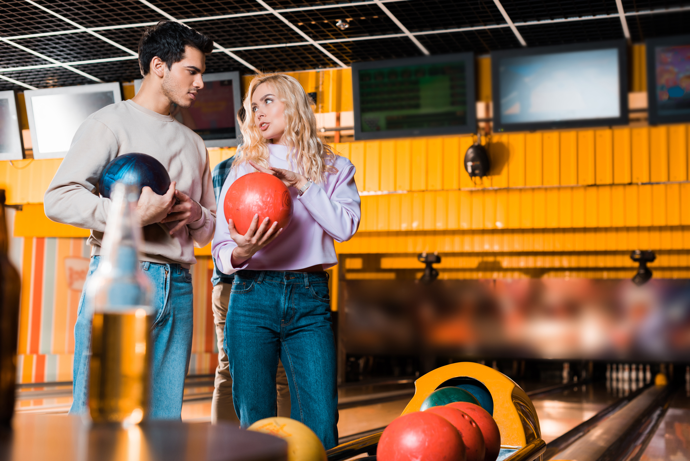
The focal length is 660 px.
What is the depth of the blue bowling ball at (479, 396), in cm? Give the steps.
Edges: (455, 385), (492, 415)
Real span ≈ 14.9 cm
Span in pixels = √((492 - 455)² + (415 - 385)²) = 48 px
Distance = focal length · real span / span in pixels = 660 · 14.9 / 48 = 204.9 cm
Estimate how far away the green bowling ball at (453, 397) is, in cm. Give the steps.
Edges: (419, 408), (479, 402)
Real span ≈ 17.1 cm
Span in pixels = √((479 - 419)² + (408 - 402)²) = 60 px
Distance = focal length · real span / span in pixels = 660 · 17.1 / 60 = 188.1 cm
